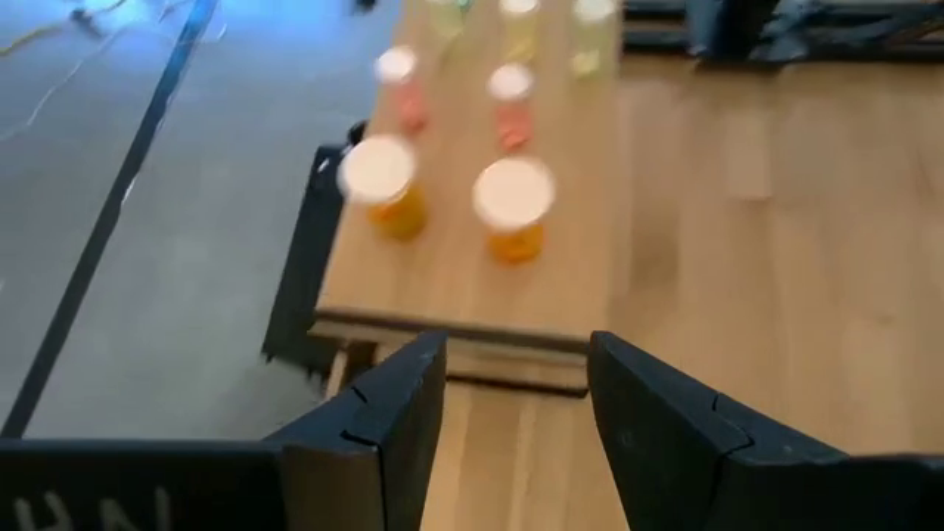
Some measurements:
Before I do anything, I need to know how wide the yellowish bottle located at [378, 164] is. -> 45 millimeters, roughly.
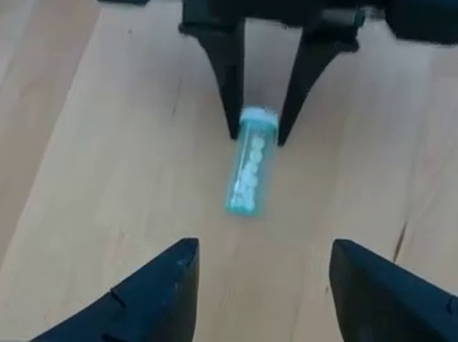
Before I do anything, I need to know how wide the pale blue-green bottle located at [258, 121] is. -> 22 millimeters, roughly.
